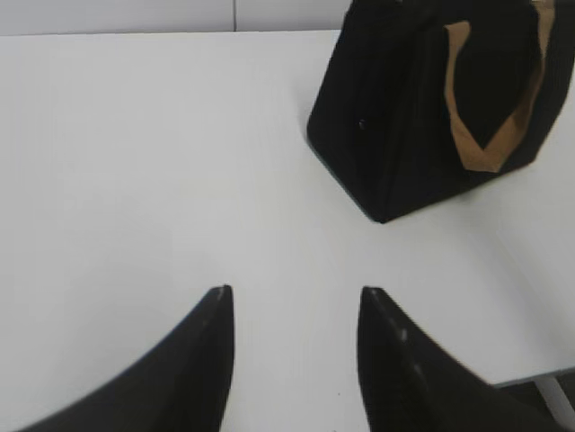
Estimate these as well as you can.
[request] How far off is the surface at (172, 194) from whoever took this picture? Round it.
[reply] Close to 18 inches.
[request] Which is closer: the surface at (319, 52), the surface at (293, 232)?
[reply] The surface at (293, 232) is in front.
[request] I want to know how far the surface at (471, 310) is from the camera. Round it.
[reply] The camera is 16 inches from the surface at (471, 310).
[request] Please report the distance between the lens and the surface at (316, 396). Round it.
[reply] Its depth is about 13 inches.
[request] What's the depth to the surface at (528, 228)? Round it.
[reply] 19 inches from the camera.
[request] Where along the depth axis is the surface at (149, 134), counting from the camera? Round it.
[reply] 20 inches from the camera.
